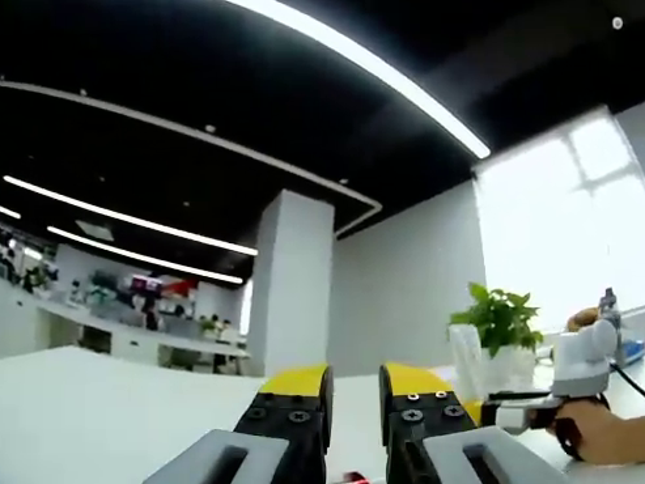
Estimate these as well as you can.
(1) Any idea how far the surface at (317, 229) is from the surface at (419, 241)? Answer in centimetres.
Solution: 120 cm
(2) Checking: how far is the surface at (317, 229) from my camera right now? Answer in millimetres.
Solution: 3262 mm
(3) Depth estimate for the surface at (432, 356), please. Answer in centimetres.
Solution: 243 cm
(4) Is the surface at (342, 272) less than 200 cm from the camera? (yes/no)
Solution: no
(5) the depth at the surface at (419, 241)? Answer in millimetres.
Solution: 3049 mm
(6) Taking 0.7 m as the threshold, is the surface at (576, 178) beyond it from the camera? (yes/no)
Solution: yes
